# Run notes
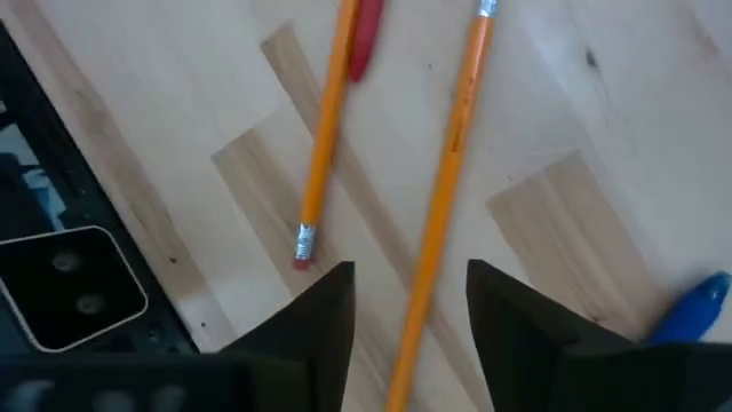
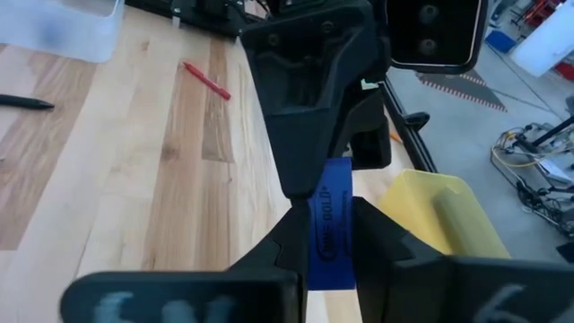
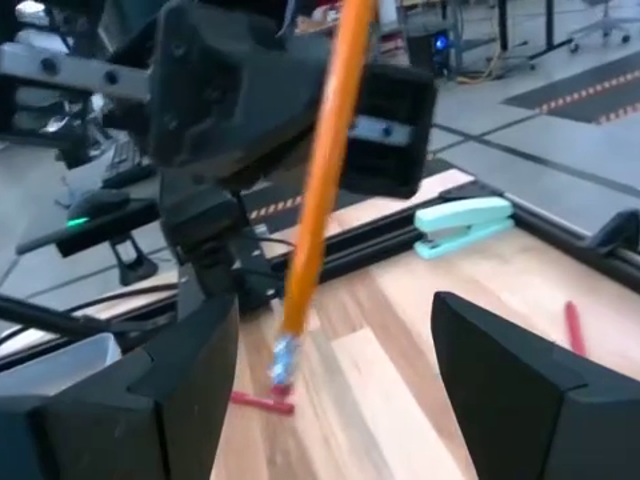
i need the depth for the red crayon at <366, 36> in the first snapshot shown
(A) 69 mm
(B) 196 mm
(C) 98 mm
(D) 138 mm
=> D
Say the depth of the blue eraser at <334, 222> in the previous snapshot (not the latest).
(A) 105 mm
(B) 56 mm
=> A
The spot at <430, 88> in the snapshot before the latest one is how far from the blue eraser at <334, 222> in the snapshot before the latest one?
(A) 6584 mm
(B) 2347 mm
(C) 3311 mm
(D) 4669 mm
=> C
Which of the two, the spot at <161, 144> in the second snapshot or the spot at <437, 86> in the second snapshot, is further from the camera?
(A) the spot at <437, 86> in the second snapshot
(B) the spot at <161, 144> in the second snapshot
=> A
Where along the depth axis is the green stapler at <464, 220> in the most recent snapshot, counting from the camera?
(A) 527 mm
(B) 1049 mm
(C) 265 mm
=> A
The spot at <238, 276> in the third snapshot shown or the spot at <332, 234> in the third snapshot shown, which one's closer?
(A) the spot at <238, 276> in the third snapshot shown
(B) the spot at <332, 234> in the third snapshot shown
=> A
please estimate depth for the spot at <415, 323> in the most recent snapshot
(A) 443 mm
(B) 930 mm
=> A
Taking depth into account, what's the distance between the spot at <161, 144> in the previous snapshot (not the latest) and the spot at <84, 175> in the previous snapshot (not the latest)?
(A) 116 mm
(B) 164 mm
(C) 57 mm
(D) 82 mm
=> D
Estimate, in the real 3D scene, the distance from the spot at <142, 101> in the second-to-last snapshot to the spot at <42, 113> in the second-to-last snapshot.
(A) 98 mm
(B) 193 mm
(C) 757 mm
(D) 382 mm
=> A
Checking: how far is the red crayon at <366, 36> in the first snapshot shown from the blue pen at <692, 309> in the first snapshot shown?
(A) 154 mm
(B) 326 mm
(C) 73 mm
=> A
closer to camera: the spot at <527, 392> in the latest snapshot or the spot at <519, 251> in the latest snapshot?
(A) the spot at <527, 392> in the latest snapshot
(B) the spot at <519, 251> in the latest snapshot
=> A
